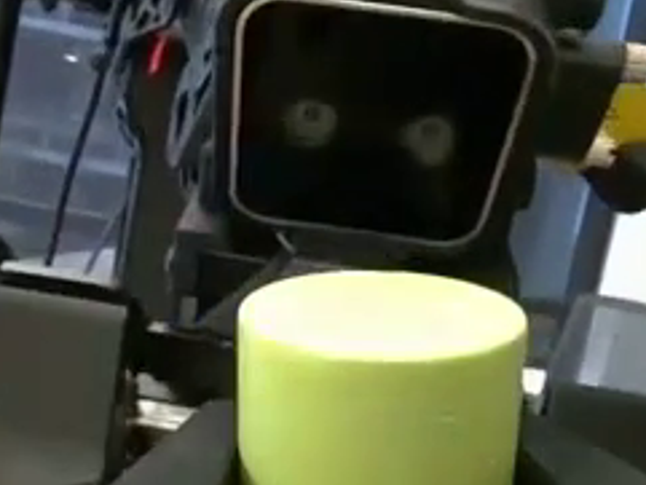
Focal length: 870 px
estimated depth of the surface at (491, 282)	6.3 inches
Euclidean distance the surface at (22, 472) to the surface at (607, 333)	105.6 inches
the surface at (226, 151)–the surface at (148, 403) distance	1.8 inches
